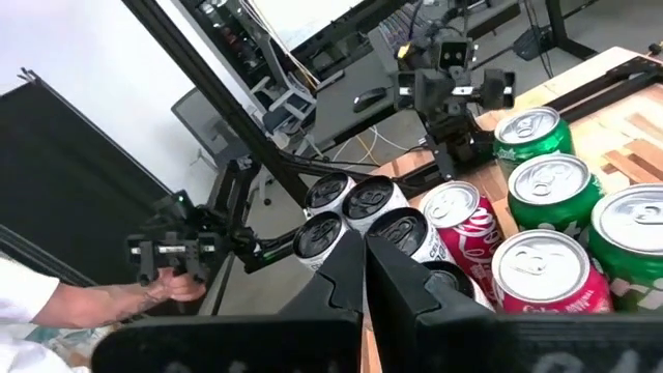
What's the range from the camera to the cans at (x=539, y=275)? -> 0.21 m
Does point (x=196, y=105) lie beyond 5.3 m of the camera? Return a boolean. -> False
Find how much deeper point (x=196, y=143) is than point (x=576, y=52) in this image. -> 0.97 m
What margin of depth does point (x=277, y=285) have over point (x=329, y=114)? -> 0.94 m
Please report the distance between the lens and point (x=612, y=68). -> 0.69 m
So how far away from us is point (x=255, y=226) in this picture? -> 2.96 m
